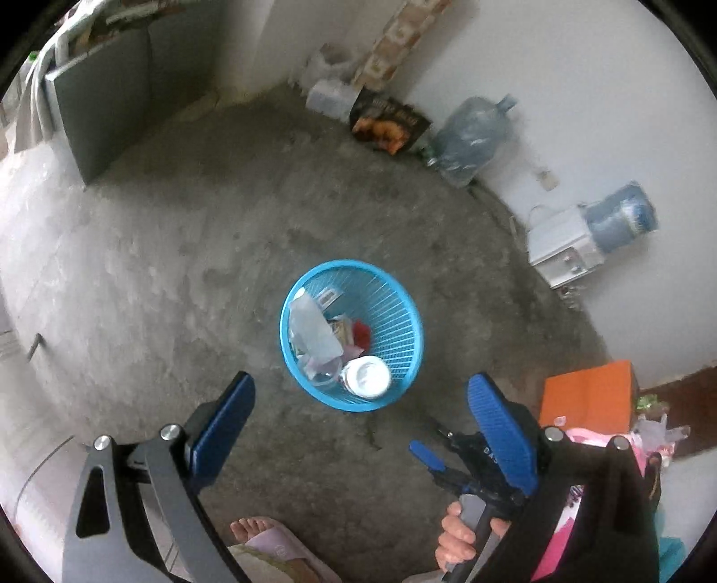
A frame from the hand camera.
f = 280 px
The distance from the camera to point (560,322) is 1225 millimeters.
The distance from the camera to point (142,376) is 442 millimeters.
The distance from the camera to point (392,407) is 671 millimeters.
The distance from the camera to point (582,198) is 997 millimeters.
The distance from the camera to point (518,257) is 1187 millimeters.
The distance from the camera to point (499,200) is 1297 millimeters.
